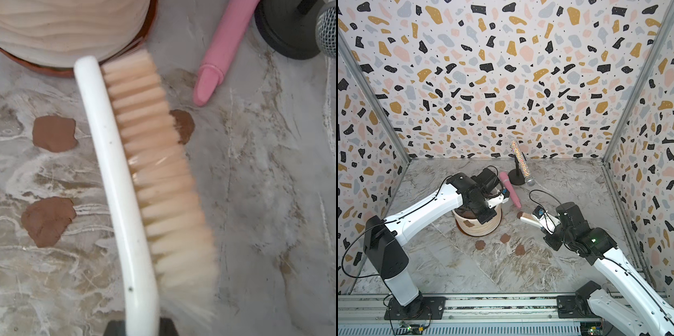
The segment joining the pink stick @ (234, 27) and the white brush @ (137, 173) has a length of thirty-one centimetres.
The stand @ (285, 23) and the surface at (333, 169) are nineteen centimetres apart.
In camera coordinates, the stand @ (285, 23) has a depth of thirty-nine centimetres.
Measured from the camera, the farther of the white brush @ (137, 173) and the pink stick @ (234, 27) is the pink stick.
